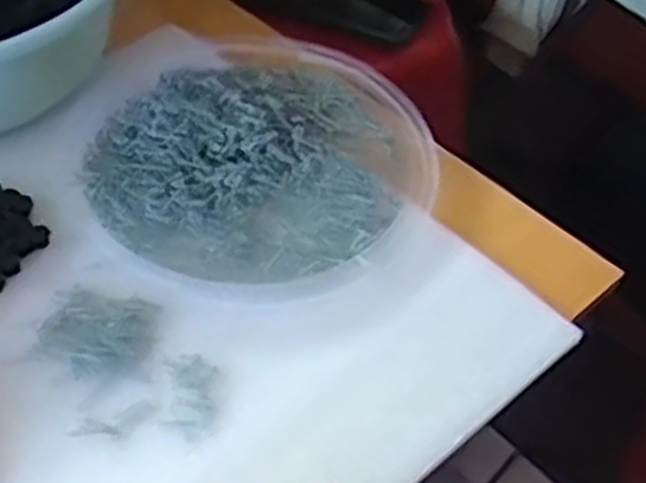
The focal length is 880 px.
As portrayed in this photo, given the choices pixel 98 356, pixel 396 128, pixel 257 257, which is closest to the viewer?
pixel 98 356

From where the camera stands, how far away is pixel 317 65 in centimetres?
64.0

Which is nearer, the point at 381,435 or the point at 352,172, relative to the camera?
the point at 381,435

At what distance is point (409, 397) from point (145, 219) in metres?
0.193

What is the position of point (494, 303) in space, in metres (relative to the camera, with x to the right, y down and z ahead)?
(0.099, 0.037, 0.535)

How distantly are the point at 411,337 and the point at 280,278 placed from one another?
8.4cm

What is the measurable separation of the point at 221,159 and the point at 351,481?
0.224m

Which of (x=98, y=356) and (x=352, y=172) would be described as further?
(x=352, y=172)

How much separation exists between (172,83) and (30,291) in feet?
0.616

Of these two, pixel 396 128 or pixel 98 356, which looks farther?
pixel 396 128

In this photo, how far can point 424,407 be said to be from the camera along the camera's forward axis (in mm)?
492

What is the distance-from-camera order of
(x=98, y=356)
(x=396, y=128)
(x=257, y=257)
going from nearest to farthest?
(x=98, y=356) < (x=257, y=257) < (x=396, y=128)

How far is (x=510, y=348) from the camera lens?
0.517 meters

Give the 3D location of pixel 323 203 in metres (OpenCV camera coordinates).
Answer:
(-0.001, -0.025, 0.565)

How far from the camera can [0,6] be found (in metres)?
0.657

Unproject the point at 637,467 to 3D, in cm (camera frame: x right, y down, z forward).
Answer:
(34.7, 25.4, 103.8)

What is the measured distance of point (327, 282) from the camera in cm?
52.8

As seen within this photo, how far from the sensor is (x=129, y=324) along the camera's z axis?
1.615ft

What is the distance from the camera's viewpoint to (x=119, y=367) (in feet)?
1.566

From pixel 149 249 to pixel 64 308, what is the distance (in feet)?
0.208

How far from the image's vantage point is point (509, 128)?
3.217 feet

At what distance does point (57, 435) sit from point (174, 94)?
246 millimetres

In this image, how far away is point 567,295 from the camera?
0.588 metres
